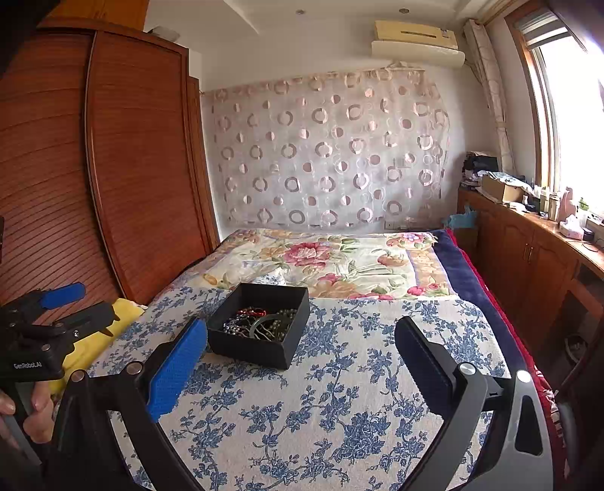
> What depth does the camera see the point at x=302, y=177 at?
A: 145 cm
B: 210 cm
B
> Looking at this photo, is the point at x=241, y=243 or the point at x=435, y=209 farther from where the picture was taken?
A: the point at x=241, y=243
B: the point at x=435, y=209
B
> Tell me the distance between the camera and the point at x=112, y=172.
A: 71 cm
B: 34 cm
A
> Which one is more in the foreground, the point at x=365, y=251 or the point at x=456, y=332?
A: the point at x=365, y=251
B: the point at x=456, y=332
B
> Camera distance of the point at x=122, y=250?
A: 80 cm
B: 168 cm
A
